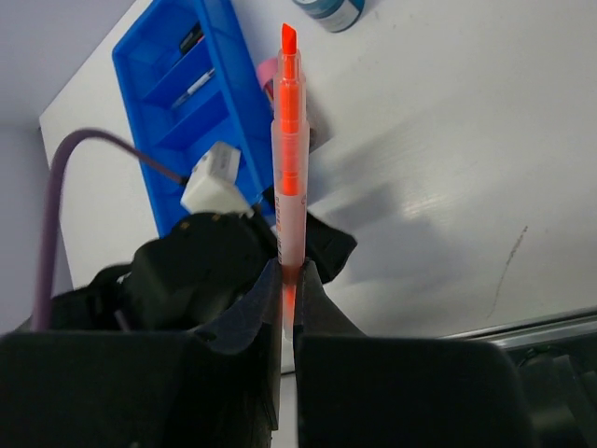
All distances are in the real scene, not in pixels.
The distance of the point at (56, 63) from the point at (35, 263) is about 44.7 cm.
The distance of the point at (212, 203) from the point at (395, 59) is about 27.2 cm.
The distance of the point at (185, 286) from the point at (165, 203) is about 37.7 cm.
The point at (185, 286) lies at roughly 19.2 cm from the camera.
The point at (35, 263) lies at roughly 83.3 cm from the camera.
The camera's distance to the point at (190, 67) comes out to 54.6 cm.
In camera coordinates, the point at (165, 203) has a depth of 53.6 cm.
Of the point at (212, 203) and the point at (395, 59), the lower depth value goes to the point at (212, 203).
